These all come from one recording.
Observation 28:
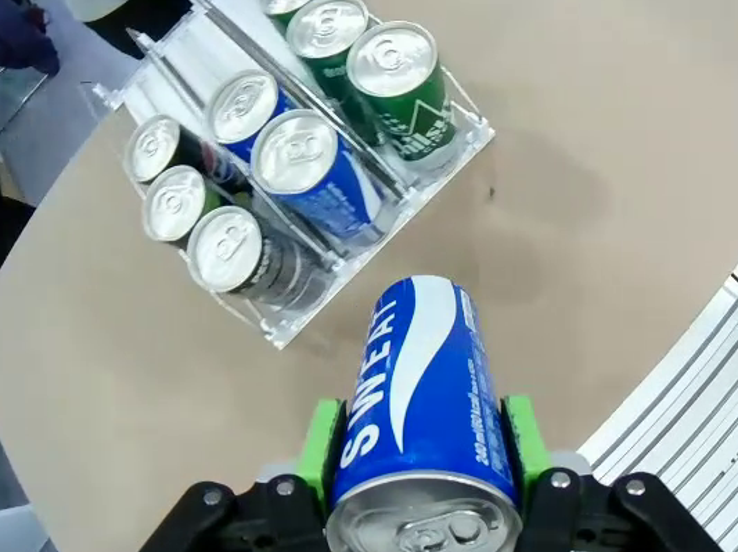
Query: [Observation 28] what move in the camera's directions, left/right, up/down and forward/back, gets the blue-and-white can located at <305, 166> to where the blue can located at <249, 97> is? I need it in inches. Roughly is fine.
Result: left 2 in, up 2 in, forward 1 in
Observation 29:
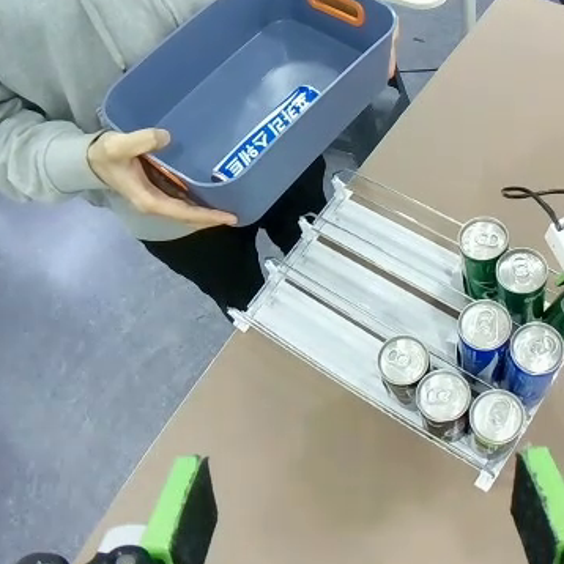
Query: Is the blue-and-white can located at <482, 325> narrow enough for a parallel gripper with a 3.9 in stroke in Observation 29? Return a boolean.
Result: true
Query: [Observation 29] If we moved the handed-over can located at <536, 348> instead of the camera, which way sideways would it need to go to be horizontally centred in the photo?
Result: left
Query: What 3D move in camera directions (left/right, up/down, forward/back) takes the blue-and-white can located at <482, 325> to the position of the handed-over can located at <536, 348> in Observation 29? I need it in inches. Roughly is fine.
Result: right 2 in, down 1 in, back 1 in
